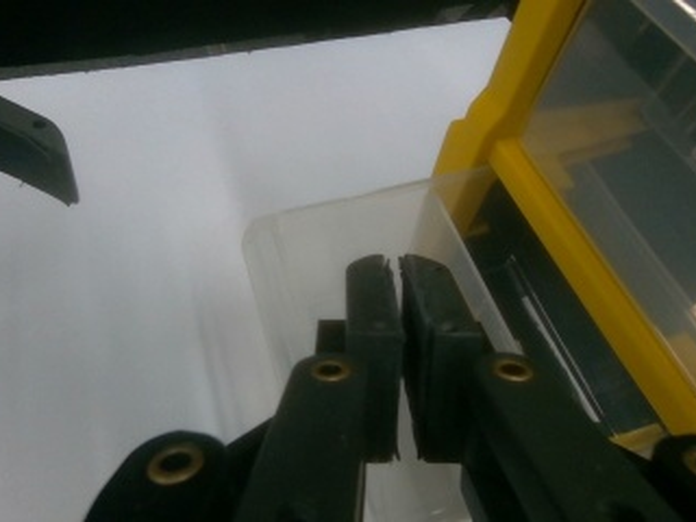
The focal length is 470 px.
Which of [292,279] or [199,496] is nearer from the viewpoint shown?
[199,496]

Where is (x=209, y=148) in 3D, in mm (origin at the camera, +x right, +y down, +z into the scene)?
(-97, -79, 334)

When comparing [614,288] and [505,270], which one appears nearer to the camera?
[614,288]

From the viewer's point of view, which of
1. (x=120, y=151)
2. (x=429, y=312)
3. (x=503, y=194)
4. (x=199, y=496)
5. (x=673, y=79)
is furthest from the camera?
(x=120, y=151)

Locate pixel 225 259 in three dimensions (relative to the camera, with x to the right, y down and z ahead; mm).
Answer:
(-74, -1, 287)

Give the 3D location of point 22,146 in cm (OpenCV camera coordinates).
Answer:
(-9.0, -3.2, 13.0)

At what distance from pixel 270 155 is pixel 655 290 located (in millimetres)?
255

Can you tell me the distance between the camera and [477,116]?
0.609 ft

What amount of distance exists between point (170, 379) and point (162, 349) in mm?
19

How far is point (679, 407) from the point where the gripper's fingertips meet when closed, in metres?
0.098

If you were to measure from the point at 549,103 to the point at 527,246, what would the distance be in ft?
0.308

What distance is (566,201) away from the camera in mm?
171

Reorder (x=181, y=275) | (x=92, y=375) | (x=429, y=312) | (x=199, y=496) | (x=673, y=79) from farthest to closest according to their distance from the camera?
1. (x=181, y=275)
2. (x=92, y=375)
3. (x=673, y=79)
4. (x=429, y=312)
5. (x=199, y=496)

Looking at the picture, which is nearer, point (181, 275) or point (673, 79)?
point (673, 79)

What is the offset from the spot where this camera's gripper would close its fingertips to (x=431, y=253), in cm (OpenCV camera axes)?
(2.7, -1.0, 9.3)

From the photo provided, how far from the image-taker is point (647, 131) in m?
0.147

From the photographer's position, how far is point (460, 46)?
0.422m

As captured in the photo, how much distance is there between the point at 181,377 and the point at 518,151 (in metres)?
0.196

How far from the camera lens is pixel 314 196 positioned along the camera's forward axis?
319 millimetres

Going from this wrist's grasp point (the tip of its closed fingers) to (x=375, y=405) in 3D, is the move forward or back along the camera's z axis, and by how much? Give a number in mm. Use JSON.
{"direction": "back", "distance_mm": 37}

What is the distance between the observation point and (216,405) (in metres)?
0.241

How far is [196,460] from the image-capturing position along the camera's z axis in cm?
5.6

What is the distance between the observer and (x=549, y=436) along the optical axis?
0.184ft

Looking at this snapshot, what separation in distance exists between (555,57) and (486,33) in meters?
0.316

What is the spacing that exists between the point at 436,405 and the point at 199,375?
0.198 meters

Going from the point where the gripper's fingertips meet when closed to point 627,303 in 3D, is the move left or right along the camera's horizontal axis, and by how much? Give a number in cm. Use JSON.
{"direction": "right", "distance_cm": 8.2}

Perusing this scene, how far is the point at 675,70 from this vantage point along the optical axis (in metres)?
0.137
